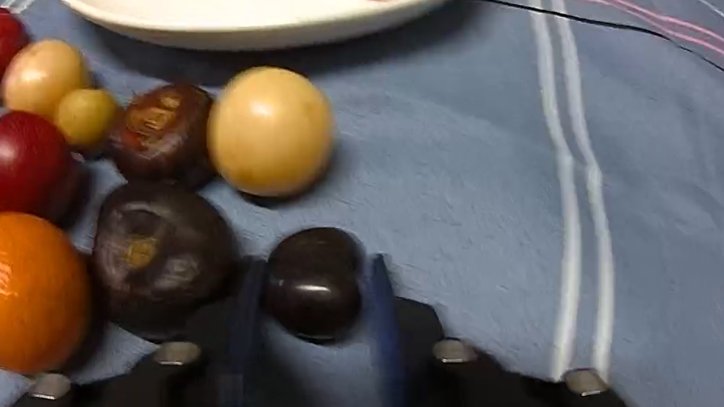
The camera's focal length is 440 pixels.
Question: Which sits closer to the frame's left border: the small dark purple fruit seen at (314,292) or the big orange seen at (19,290)? Return JSON.
Answer: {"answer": "the big orange"}

Question: Which direction, right or left as seen in the image, should the small dark purple fruit seen at (314,292) be nudged to get it closer to the big orange seen at (19,290)? Return JSON.
Answer: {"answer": "left"}

